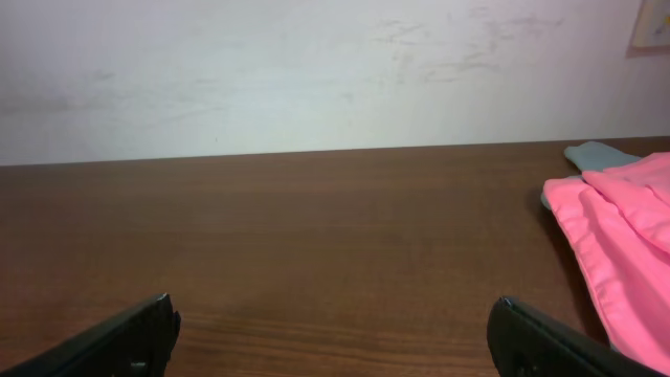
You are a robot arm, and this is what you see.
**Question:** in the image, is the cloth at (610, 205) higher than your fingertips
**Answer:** Yes.

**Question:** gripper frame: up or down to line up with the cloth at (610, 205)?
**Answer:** It's down.

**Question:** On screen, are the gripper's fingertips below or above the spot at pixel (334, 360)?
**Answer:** The gripper's fingertips appear above the spot at pixel (334, 360) in the image.

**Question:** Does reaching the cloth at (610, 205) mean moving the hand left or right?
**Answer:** The cloth at (610, 205)? right.

